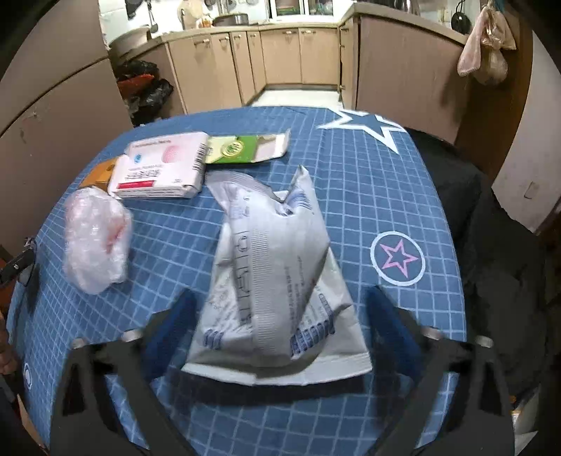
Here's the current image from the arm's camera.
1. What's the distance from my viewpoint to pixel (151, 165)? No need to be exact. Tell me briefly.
About 18 centimeters.
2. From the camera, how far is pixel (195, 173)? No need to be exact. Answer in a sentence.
I'd estimate 17 centimeters.
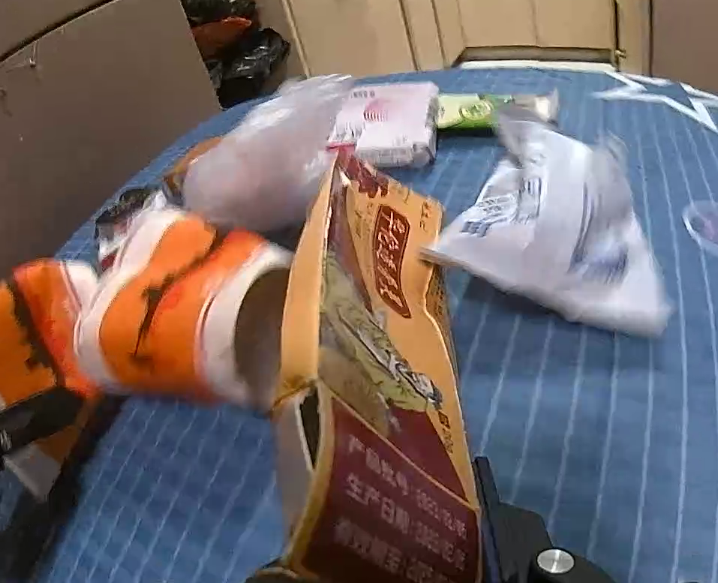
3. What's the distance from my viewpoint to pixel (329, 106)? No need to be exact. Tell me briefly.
About 20 centimeters.
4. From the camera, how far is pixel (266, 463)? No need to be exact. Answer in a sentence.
I'd estimate 15 centimeters.
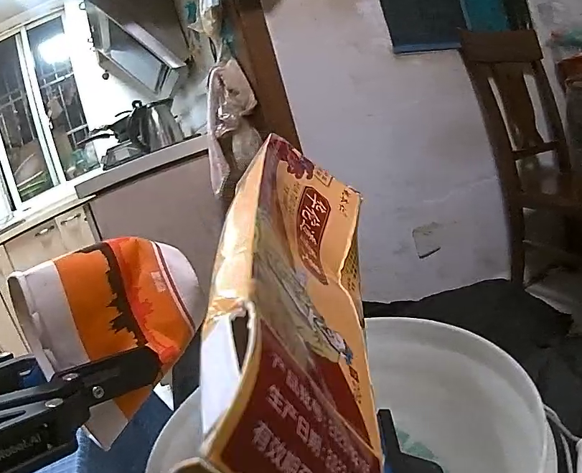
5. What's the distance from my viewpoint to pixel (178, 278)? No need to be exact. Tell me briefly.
About 21 centimeters.
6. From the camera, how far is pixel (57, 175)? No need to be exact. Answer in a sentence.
I'd estimate 291 centimeters.
